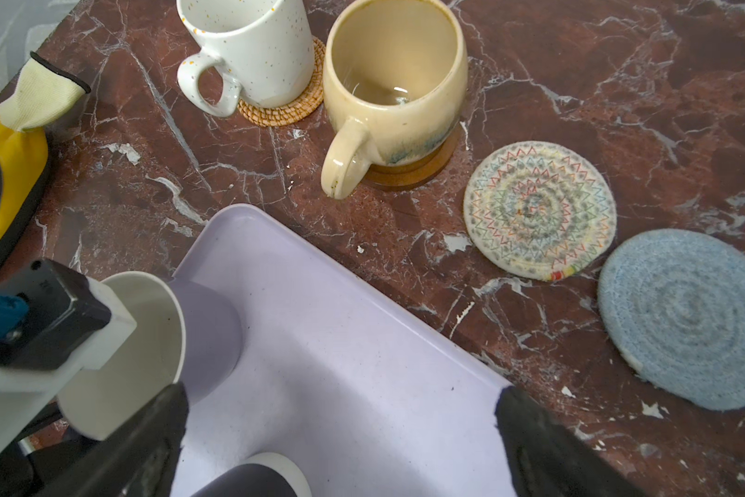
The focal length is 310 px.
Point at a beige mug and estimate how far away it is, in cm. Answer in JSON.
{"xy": [396, 48], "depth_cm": 24.2}
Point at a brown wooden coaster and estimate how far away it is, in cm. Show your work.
Location: (390, 178)
Edges: (372, 186), (455, 146)
Span in pixels = √((455 - 372)² + (186 - 146)²) = 92 px
Actual span ≈ 7.6 cm
Distance = focal length × actual span / span in pixels = 310 × 7.6 / 92 = 25.6 cm
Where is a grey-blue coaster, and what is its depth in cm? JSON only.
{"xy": [690, 304], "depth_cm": 21.2}
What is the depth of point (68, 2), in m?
0.452
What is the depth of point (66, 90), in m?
0.328
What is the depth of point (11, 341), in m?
0.123
